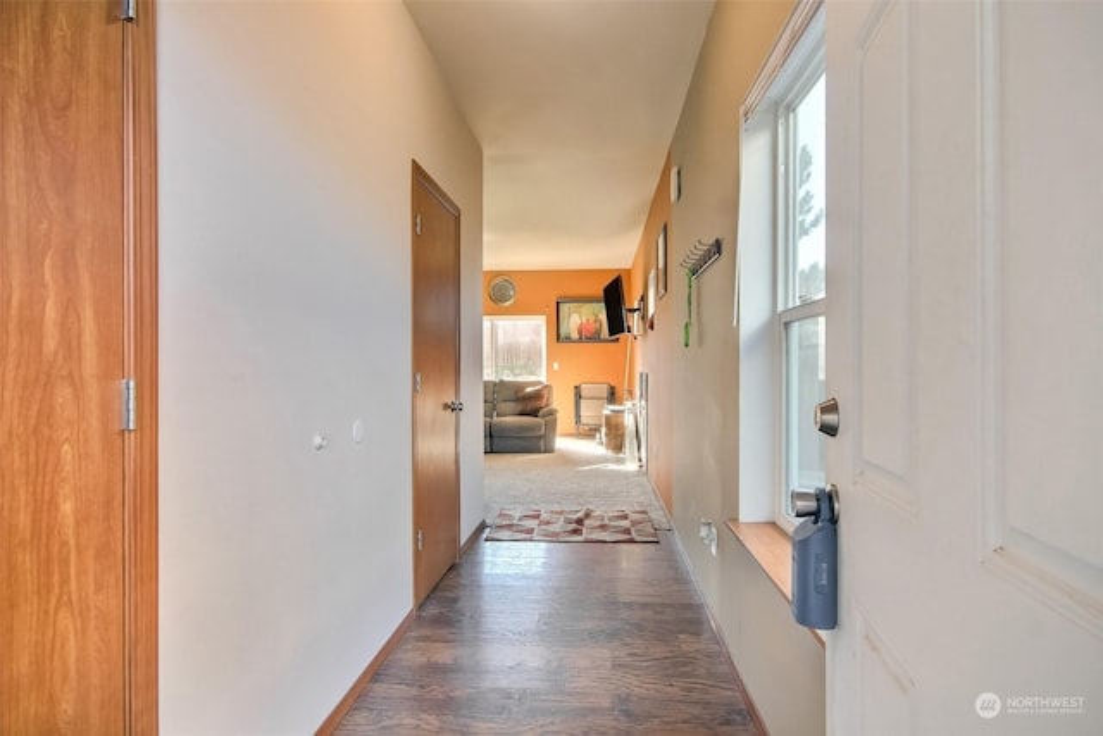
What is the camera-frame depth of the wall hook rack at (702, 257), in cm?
242.8
